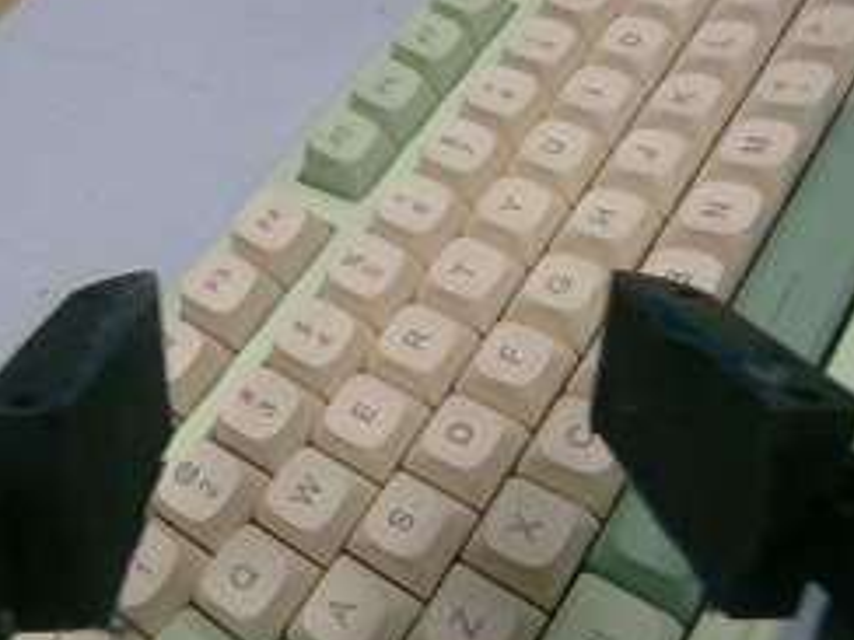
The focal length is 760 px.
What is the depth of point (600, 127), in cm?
17.0
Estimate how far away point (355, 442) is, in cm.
14.4
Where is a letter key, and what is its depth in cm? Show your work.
Pixel: (425, 421)
Opposite edges: (445, 487), (491, 405)
Apparent size = √((491 − 445)² + (487 − 405)²) = 94 px
True size ≈ 1.7 cm
Depth = focal length × true size ÷ apparent size = 760 × 1.7 ÷ 94 = 13.7 cm
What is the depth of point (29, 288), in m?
0.25
